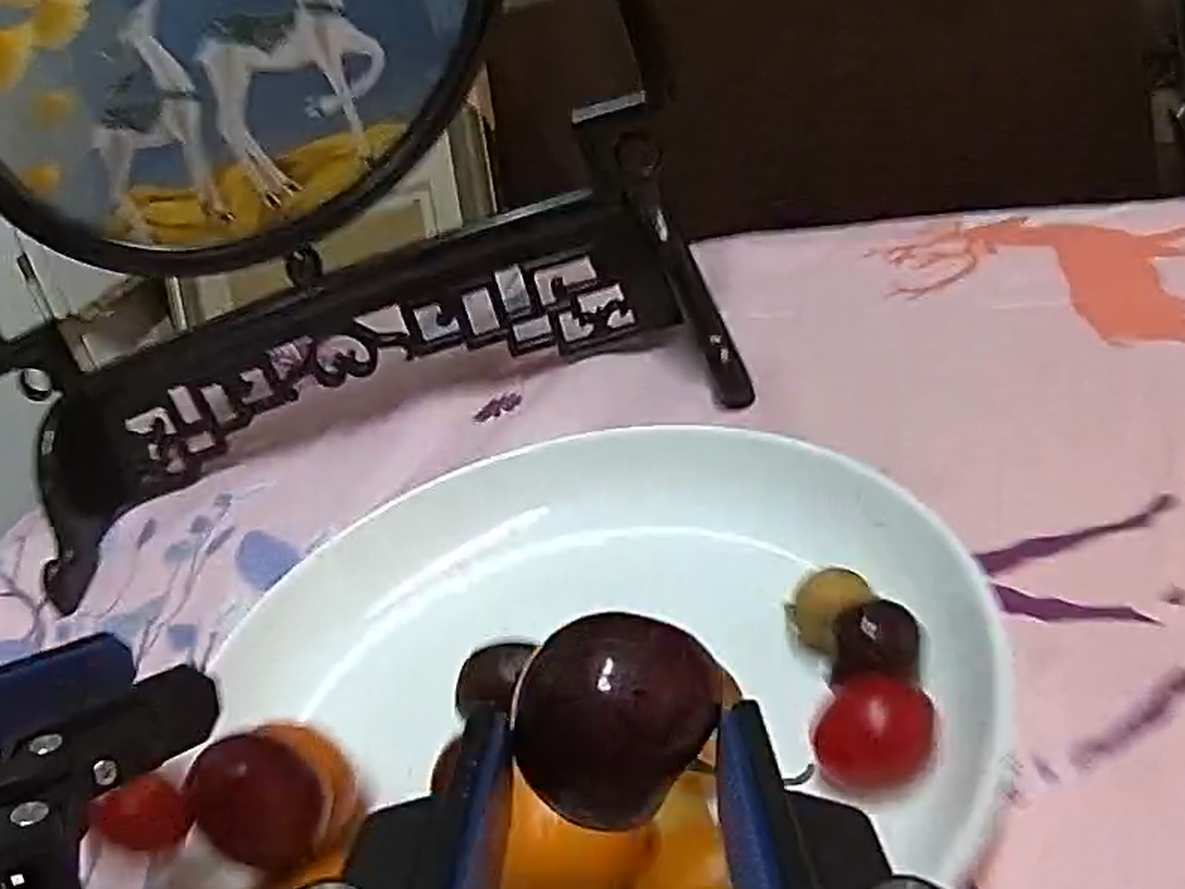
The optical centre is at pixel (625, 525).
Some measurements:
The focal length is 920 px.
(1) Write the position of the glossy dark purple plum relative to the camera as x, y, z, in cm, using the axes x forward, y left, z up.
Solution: (11.6, 0.0, -3.1)
